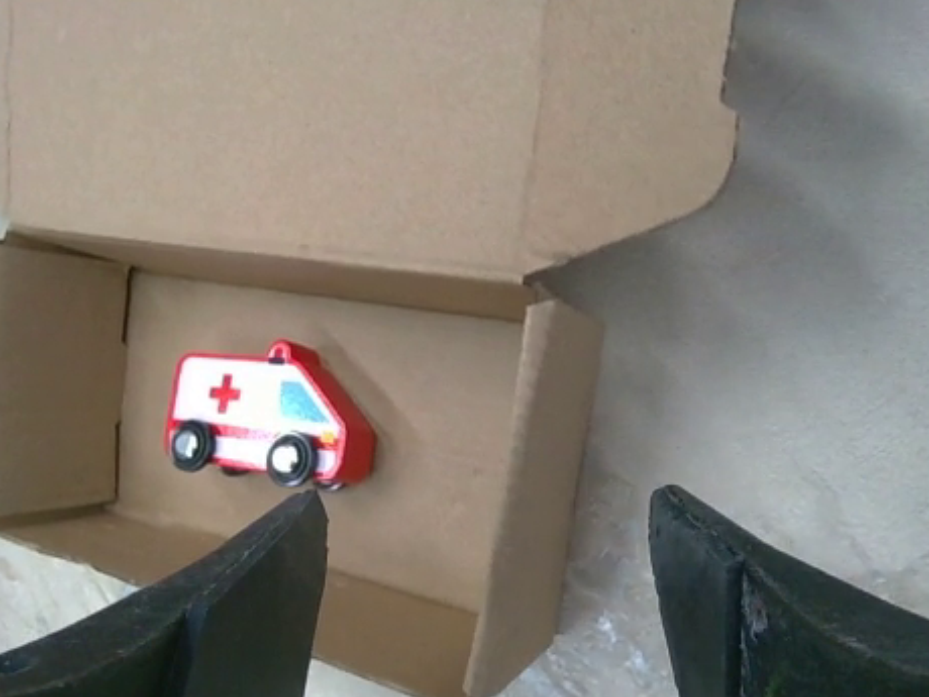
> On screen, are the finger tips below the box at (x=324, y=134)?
yes
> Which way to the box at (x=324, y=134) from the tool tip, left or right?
left
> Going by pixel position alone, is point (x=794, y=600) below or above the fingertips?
below
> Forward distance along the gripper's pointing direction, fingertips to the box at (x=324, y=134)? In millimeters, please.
91
